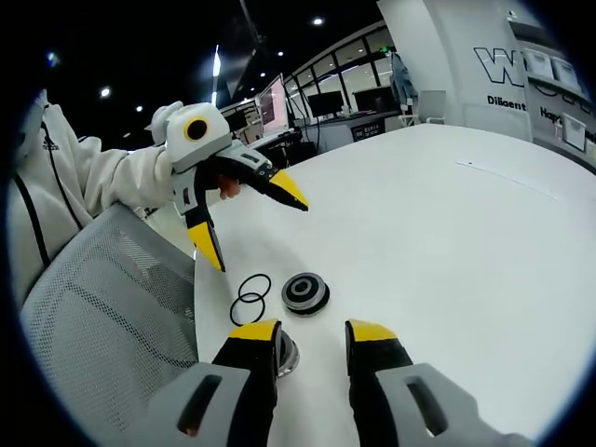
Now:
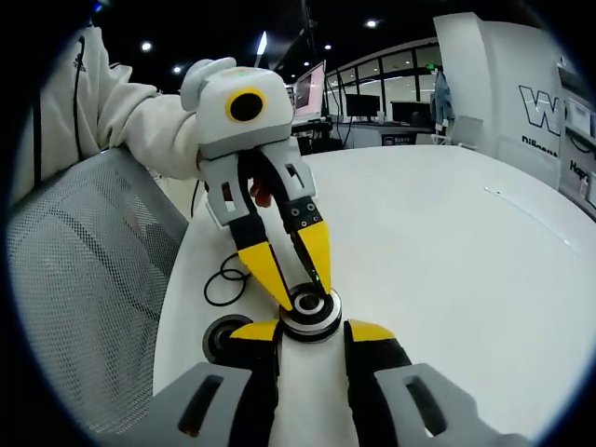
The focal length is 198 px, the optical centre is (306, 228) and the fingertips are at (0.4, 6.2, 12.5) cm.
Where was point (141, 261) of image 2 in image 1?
[153, 311]
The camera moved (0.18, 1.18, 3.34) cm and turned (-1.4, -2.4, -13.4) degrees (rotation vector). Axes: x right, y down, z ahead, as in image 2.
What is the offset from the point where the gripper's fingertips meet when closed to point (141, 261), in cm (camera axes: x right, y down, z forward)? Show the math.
Match in image 1: (153, 311)
Lens distortion: too large to triangulate
Depth ≈ 18.9 cm
Right of the camera ≈ -21.7 cm
Down from the camera ≈ 4.2 cm
Offset = (right, down, depth) − fingertips = (-21.7, 4.2, 18.9) − (0.4, 6.2, 12.5) = (-22.1, -2.0, 6.4) cm
Would the fingertips close on that exact spot? no
